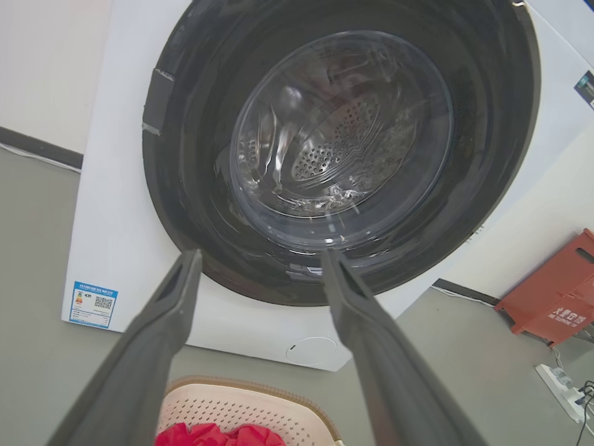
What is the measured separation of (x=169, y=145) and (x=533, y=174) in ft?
1.716

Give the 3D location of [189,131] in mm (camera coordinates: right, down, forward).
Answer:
(-120, -102, 320)

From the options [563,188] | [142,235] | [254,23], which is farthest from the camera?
[563,188]

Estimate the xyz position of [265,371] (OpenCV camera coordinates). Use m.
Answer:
(-0.069, 0.323, 0.653)

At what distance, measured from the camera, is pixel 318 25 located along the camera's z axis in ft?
0.999

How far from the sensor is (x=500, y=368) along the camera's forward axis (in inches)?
42.74

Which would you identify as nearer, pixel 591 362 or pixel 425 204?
pixel 425 204

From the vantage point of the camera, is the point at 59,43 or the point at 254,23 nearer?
the point at 254,23

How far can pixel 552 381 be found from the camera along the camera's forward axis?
1.147 metres

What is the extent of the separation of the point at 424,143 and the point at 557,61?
17.5 centimetres

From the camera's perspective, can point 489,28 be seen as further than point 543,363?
No

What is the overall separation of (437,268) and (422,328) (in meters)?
0.560

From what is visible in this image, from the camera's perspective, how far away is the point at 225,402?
0.476 metres

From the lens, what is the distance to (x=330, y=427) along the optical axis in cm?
49.8

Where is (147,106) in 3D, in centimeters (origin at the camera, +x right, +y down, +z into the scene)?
(-15.2, -11.8, 28.6)

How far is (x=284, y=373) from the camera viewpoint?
0.672 meters

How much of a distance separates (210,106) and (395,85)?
0.236 metres

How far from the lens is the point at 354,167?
475 millimetres

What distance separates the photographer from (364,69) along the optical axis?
36.9cm

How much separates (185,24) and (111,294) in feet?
1.439

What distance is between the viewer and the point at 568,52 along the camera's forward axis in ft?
1.240

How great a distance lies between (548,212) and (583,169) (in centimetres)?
17.8

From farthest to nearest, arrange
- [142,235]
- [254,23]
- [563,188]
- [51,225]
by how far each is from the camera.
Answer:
[563,188], [51,225], [142,235], [254,23]
